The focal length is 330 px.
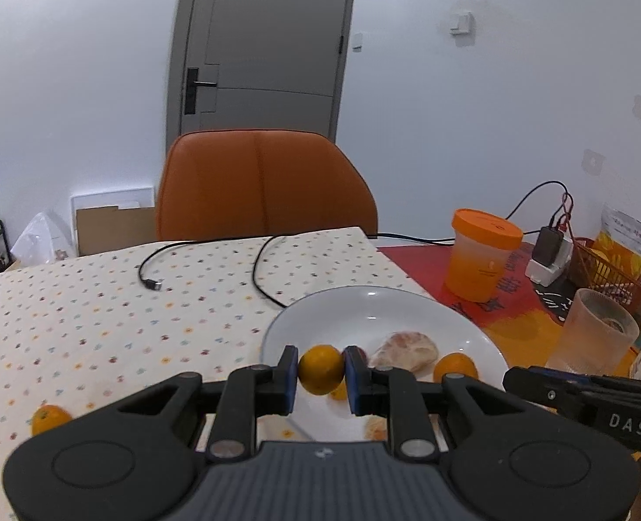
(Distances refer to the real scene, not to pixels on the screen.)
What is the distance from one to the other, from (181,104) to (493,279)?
149.4cm

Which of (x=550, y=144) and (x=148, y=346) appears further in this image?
(x=550, y=144)

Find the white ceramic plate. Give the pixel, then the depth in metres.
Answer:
(371,308), 0.321 metres

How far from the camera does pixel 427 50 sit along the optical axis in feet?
3.229

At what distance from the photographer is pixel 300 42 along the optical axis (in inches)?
54.66

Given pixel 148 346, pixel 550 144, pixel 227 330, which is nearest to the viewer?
pixel 148 346

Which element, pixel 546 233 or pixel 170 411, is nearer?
pixel 170 411

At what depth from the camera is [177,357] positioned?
0.842ft

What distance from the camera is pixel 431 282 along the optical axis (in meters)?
0.448

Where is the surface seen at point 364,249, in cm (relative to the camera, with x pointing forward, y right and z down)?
(50.8, 6.9, -1.8)

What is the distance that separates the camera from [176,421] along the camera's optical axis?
0.066 m

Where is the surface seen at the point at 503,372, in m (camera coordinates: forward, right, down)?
(0.234, 0.156, 0.093)

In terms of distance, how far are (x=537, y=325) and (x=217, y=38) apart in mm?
1641

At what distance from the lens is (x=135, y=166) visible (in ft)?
4.462

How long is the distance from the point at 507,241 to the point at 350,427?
29.5cm

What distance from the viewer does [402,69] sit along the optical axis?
1.137 metres

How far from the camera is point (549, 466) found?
0.140ft

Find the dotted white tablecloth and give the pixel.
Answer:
(108, 299)

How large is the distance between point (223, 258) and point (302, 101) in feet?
4.567
